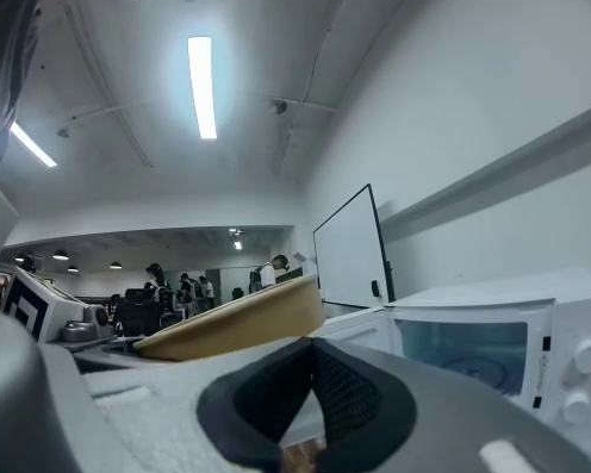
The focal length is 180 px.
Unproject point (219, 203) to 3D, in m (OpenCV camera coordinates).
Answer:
(-1.302, -0.579, 3.004)

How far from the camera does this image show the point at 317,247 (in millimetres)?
2196

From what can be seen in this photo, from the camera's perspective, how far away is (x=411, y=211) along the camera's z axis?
45.25 inches

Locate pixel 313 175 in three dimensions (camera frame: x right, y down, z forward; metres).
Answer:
(0.276, -0.945, 2.719)

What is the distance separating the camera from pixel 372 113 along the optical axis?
1368mm

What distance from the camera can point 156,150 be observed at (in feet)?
8.018

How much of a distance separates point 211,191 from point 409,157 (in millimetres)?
2995

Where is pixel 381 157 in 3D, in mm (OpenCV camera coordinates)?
(687, -652, 1309)

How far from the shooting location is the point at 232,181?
315.4 centimetres

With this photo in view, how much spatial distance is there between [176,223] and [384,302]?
10.287 ft

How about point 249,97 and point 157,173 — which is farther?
point 157,173

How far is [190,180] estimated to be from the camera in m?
2.970

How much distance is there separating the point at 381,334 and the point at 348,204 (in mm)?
1280

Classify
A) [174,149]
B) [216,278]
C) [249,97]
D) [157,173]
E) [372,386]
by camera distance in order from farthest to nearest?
[216,278], [157,173], [174,149], [249,97], [372,386]

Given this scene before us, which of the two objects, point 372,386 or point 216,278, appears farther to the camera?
point 216,278

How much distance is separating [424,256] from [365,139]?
3.802 feet

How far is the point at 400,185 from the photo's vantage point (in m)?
1.134

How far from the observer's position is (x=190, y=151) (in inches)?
103.65

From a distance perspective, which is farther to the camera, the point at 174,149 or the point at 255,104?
the point at 174,149

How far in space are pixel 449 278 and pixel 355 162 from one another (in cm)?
133.0

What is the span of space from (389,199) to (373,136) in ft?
1.993

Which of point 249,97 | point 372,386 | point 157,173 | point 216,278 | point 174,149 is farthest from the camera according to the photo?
point 216,278

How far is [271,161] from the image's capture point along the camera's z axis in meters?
3.145
